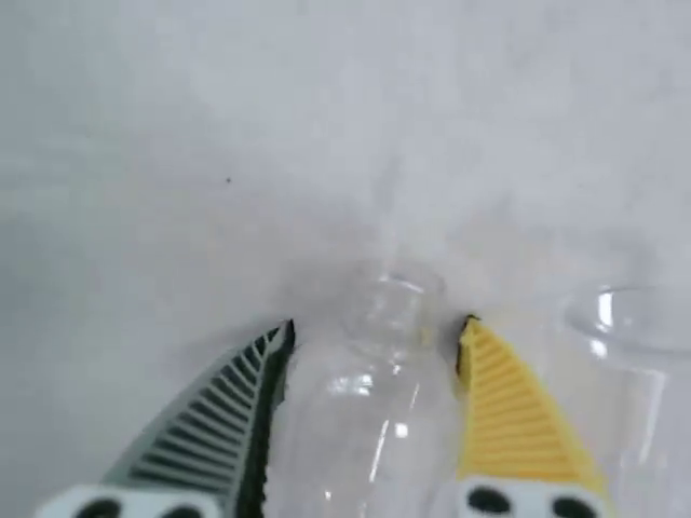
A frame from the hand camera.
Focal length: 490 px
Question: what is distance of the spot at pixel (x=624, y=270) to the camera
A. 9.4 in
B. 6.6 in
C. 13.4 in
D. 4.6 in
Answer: D

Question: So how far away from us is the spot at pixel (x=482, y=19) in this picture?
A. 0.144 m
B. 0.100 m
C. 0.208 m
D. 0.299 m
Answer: B

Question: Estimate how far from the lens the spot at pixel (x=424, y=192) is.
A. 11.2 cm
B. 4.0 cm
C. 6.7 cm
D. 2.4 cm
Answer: A

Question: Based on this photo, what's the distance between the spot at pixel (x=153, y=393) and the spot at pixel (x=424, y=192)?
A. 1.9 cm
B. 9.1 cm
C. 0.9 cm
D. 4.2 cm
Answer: B

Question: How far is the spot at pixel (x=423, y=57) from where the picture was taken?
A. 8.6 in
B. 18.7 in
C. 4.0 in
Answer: C

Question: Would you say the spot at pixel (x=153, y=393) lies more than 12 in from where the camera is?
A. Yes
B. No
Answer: B

